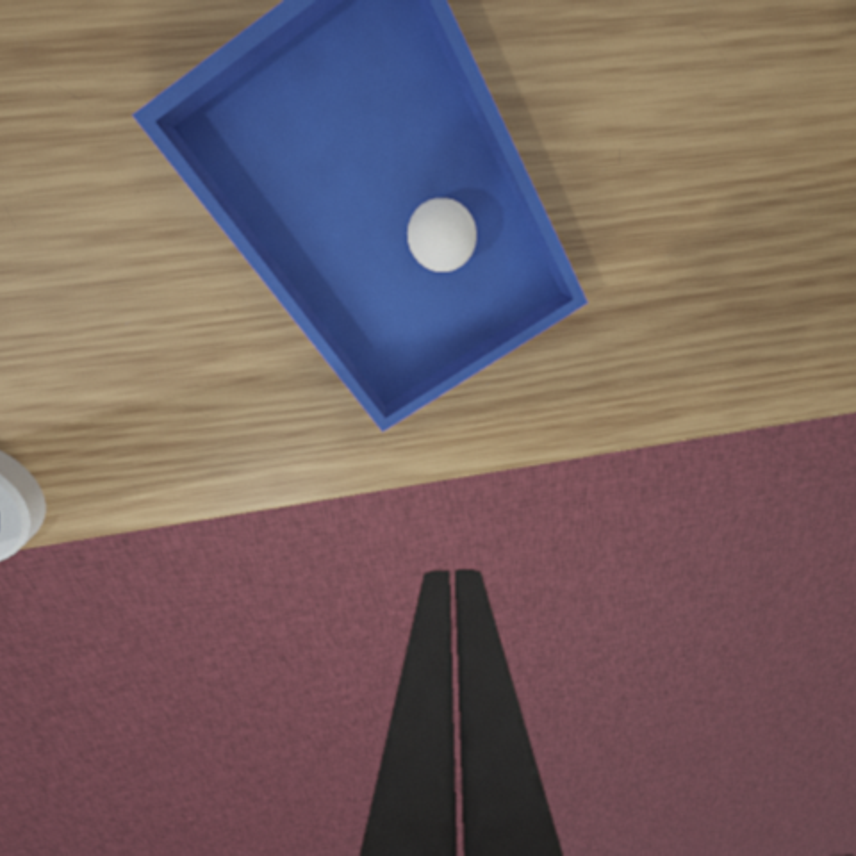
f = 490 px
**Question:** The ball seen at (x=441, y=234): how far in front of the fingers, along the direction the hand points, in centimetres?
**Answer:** 20.9 cm ahead.

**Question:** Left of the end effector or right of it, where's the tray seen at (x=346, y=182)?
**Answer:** Should be left.

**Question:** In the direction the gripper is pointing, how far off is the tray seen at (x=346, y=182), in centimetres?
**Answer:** About 24.9 cm along the axis.

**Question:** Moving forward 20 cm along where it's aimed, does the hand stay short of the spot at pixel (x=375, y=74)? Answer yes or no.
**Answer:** yes

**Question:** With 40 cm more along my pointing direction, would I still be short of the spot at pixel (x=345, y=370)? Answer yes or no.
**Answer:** no

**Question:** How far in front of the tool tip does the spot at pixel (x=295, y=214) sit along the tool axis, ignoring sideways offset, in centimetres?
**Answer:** 24.0 cm.

